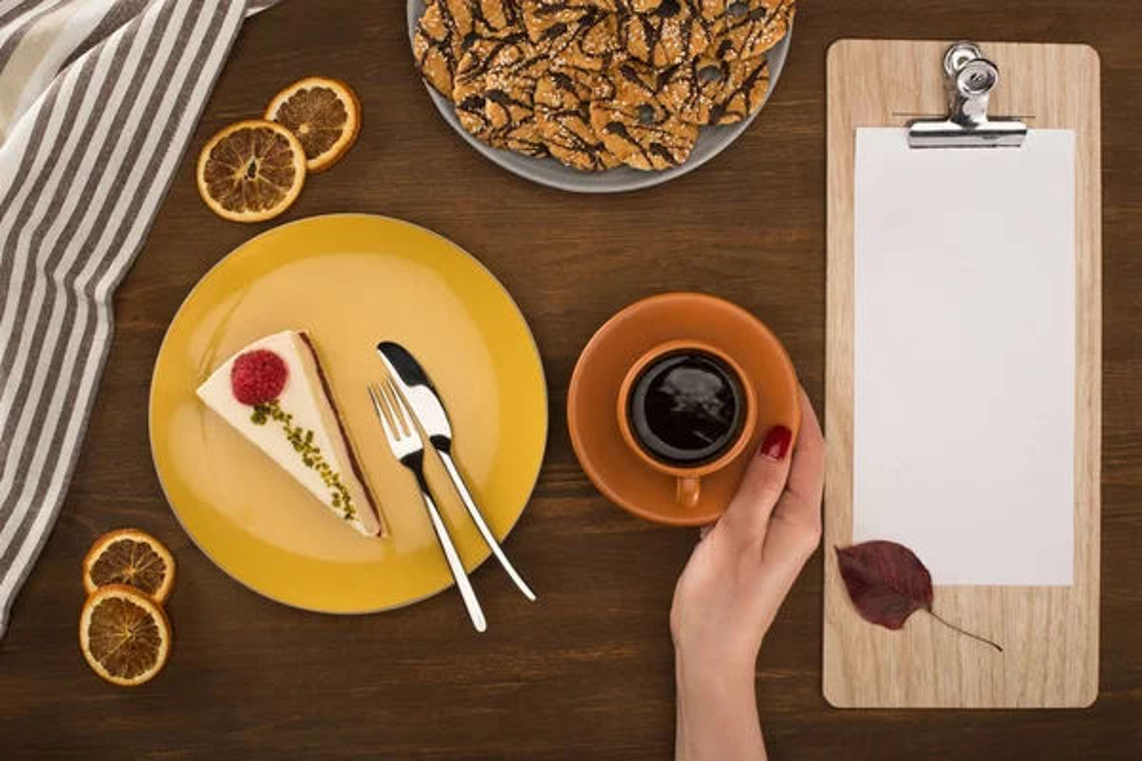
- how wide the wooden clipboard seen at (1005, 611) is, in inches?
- 6.9 in.
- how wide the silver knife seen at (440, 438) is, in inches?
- 0.6 in.
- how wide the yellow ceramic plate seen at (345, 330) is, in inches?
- 10.1 in.
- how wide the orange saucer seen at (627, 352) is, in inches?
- 5.6 in.
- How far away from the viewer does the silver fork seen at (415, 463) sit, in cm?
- 96.1 cm.
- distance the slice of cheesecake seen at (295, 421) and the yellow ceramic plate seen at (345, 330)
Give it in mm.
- 68 mm.
